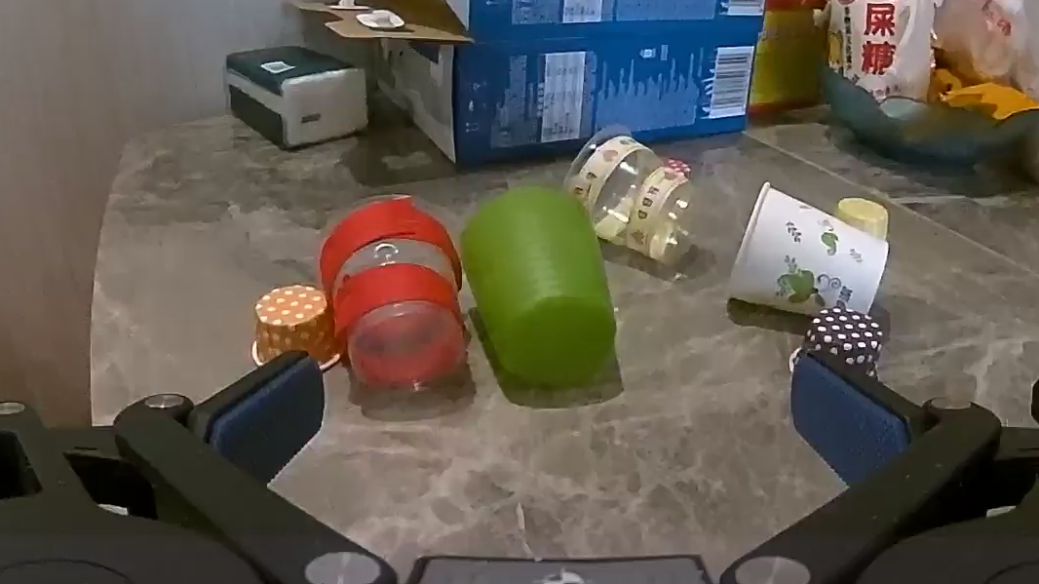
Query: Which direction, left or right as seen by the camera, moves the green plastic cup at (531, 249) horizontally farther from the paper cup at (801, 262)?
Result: Left.
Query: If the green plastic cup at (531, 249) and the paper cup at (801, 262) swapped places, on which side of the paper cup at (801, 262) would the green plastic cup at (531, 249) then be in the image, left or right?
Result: Right.
